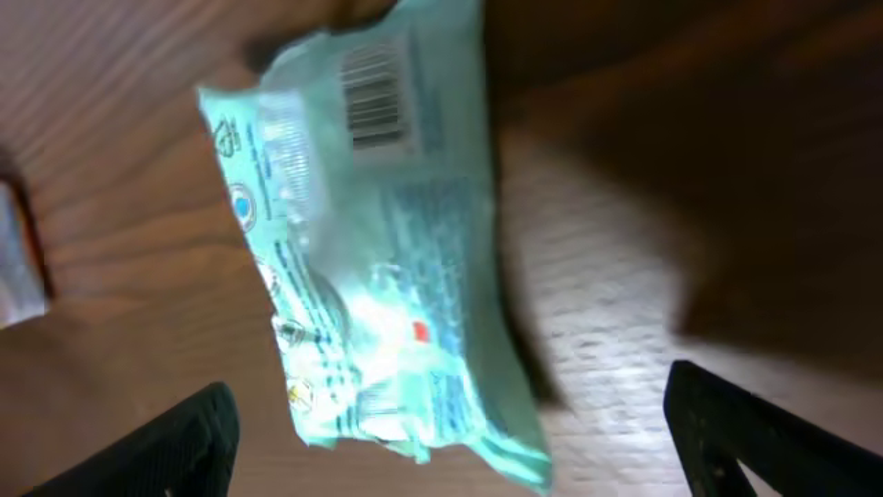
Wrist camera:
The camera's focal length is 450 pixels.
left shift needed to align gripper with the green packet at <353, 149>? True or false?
True
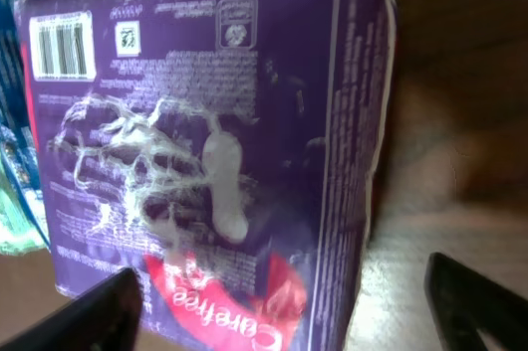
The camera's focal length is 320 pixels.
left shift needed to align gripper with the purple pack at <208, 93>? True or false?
True
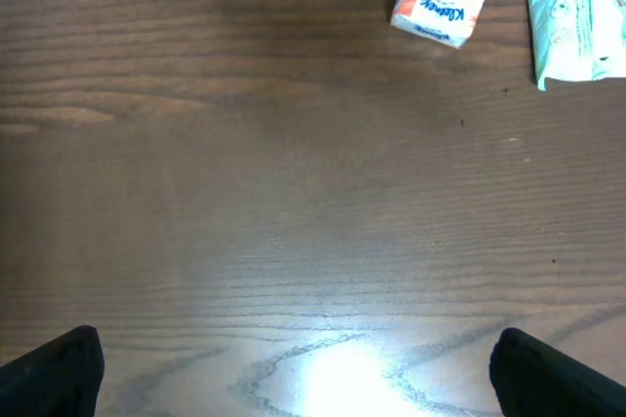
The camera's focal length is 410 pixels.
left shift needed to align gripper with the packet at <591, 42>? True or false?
False
